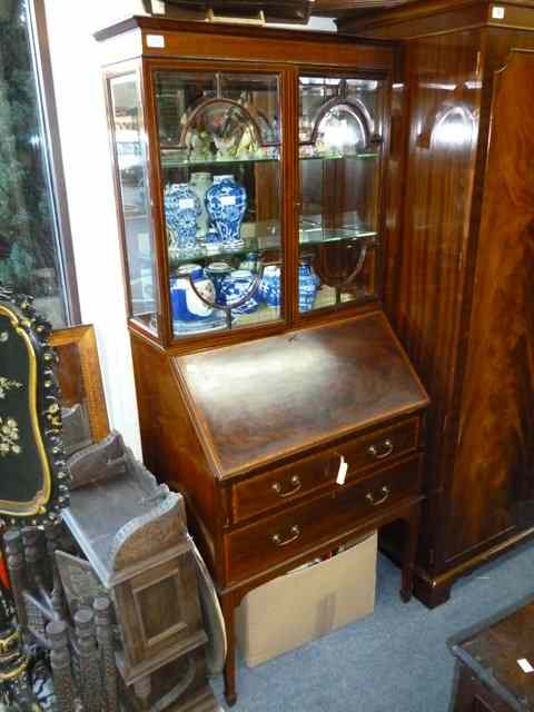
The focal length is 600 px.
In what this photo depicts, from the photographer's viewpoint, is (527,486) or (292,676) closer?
(292,676)

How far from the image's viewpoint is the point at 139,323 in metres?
1.84

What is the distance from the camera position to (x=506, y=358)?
2008mm

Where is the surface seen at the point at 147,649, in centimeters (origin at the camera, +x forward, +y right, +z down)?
(158, -32, 78)

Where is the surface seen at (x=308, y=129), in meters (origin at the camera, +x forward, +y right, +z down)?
(1.81, 0.13, -0.69)

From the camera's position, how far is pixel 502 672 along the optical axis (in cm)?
127

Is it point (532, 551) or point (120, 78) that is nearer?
point (120, 78)

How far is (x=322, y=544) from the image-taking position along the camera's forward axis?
6.04 feet

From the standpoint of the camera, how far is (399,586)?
2268 mm

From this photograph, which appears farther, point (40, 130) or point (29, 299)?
point (40, 130)

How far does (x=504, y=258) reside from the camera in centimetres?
187

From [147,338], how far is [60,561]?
2.17 ft

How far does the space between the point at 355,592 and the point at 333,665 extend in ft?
0.80

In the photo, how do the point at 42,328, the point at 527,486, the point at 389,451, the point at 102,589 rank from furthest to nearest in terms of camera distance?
the point at 527,486 → the point at 389,451 → the point at 102,589 → the point at 42,328

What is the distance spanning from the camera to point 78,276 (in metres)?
1.89

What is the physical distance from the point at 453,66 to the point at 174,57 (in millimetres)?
794

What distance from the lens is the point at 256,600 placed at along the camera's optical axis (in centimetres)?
185

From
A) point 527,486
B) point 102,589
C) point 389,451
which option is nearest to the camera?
point 102,589

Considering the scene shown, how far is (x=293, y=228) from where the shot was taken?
1765mm

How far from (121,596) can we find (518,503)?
5.23 feet

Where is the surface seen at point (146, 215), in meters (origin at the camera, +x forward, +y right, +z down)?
(1.61, -0.33, -0.38)

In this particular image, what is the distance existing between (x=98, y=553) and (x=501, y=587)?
1.54 m

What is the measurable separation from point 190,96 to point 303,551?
1.33m
